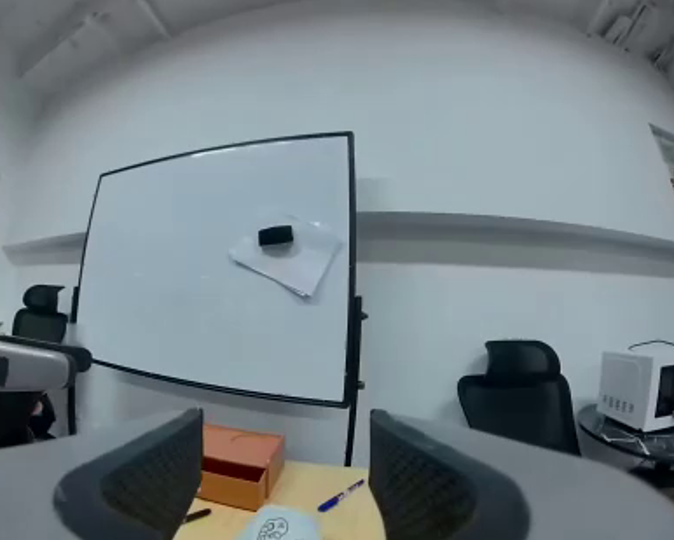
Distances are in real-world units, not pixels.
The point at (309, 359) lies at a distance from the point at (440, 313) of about 584 millimetres.
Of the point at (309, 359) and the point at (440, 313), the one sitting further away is the point at (440, 313).
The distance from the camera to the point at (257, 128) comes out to 1082 millimetres.
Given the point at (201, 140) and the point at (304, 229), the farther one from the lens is the point at (201, 140).
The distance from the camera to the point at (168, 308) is 786 millimetres.
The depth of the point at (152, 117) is 1163 millimetres.
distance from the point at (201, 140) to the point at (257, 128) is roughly 289 millimetres
